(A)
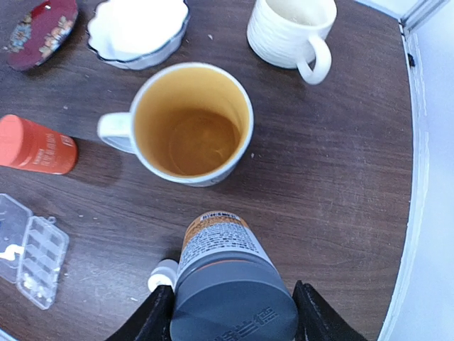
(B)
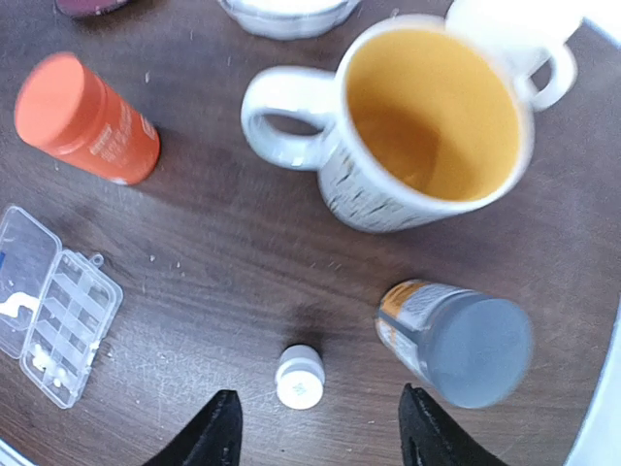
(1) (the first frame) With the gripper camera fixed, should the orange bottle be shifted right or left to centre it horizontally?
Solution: right
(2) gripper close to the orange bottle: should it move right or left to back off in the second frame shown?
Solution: right
